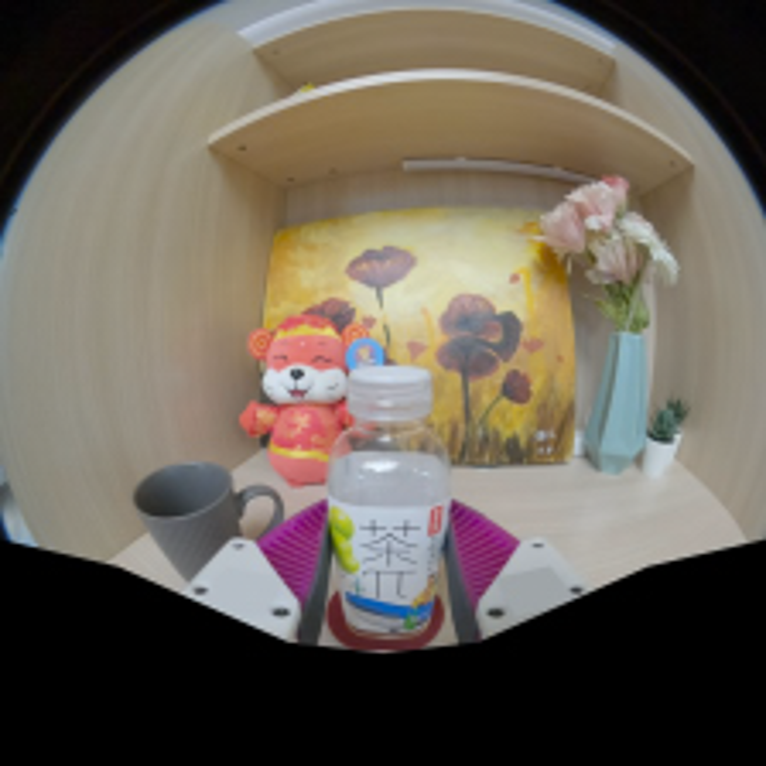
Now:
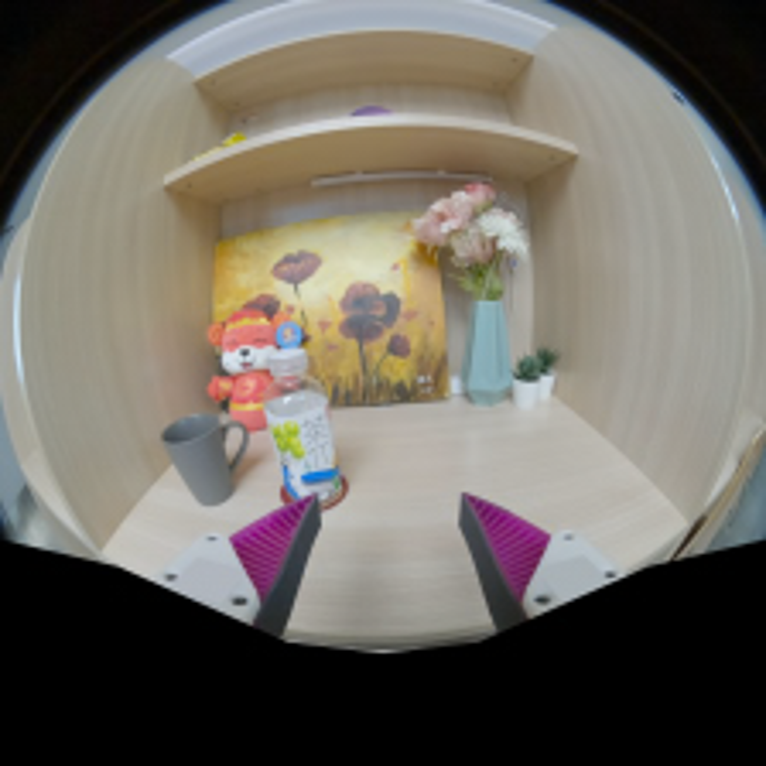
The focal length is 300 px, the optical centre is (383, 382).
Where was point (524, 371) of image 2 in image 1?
[663, 429]
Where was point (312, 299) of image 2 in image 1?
[401, 311]
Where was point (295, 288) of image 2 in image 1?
[378, 295]
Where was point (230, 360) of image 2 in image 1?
[275, 383]
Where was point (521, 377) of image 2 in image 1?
[657, 437]
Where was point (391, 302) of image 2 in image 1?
[510, 325]
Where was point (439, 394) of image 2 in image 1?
[559, 457]
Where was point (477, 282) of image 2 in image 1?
[619, 306]
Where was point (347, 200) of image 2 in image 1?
[446, 191]
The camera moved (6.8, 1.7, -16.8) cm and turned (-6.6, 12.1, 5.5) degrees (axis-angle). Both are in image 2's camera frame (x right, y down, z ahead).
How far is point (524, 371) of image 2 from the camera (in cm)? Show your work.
Same point in image 1: (663, 429)
Lens distortion: too large to triangulate
Estimated depth: about 53.1 cm
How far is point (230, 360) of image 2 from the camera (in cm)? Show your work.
Same point in image 1: (275, 383)
Lens distortion: too large to triangulate
Estimated depth: about 48.4 cm
